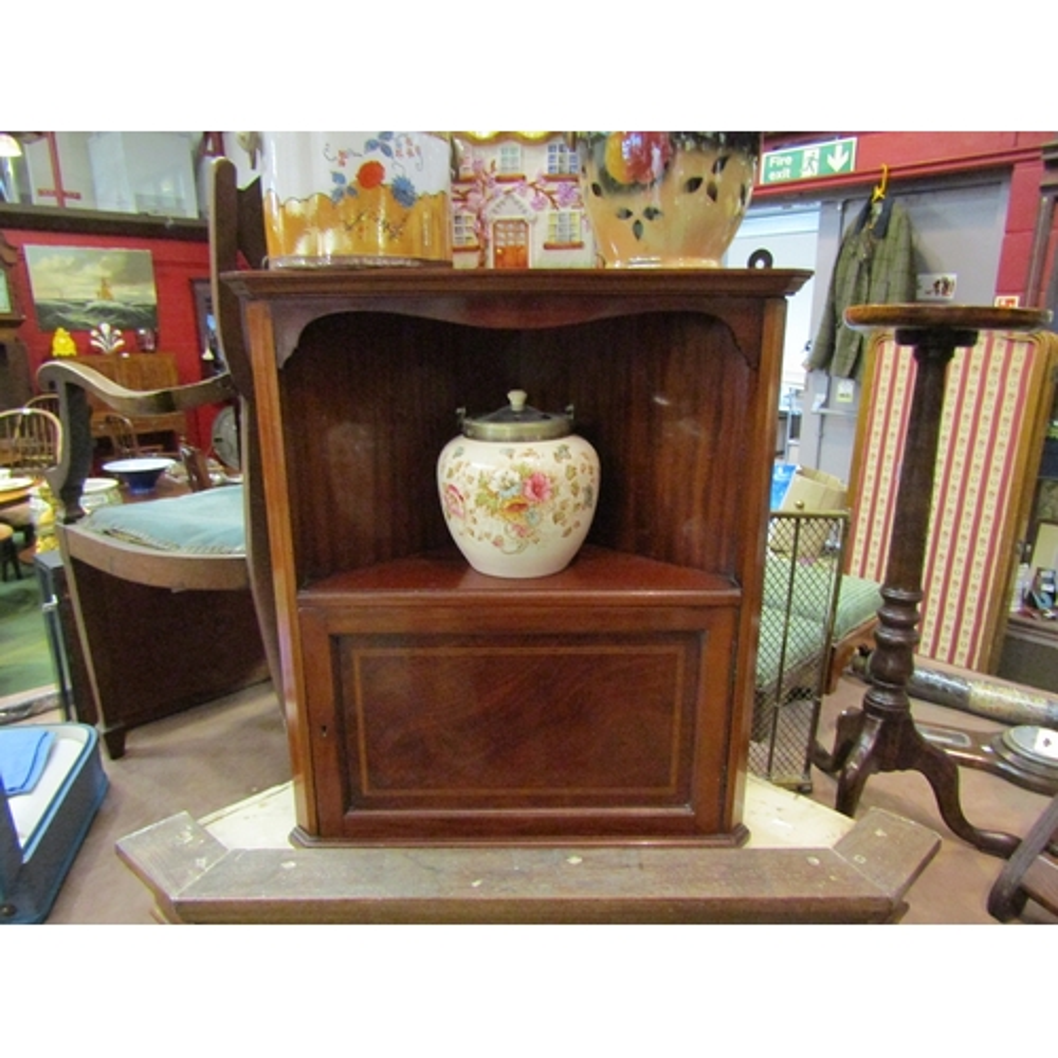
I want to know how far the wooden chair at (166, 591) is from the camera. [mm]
1578 millimeters
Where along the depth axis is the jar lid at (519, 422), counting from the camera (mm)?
934 millimeters
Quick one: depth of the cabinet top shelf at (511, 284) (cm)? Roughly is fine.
84 centimeters
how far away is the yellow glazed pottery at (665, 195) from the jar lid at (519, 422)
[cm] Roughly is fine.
25 centimeters
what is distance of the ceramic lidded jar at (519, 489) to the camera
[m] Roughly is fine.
0.91 meters
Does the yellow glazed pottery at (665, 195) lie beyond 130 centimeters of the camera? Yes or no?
no
